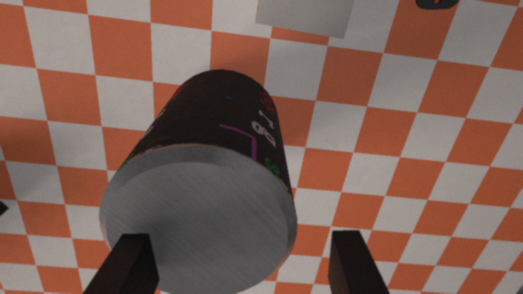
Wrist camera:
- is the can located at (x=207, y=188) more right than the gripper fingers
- no
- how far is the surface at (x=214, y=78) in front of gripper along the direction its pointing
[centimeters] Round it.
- about 9 centimeters
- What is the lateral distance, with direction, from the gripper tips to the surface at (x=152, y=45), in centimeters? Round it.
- left 6 centimeters
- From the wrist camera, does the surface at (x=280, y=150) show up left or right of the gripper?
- right
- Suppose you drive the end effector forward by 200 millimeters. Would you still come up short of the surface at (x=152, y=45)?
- no
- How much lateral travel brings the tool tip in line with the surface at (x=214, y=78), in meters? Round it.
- left 0.02 meters
